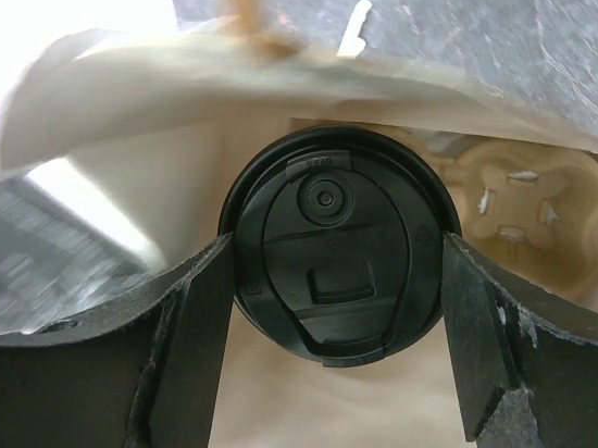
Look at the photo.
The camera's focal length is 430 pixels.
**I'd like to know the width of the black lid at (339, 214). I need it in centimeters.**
About 7.7 centimeters across.

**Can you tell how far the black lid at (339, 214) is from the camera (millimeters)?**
Approximately 147 millimeters.

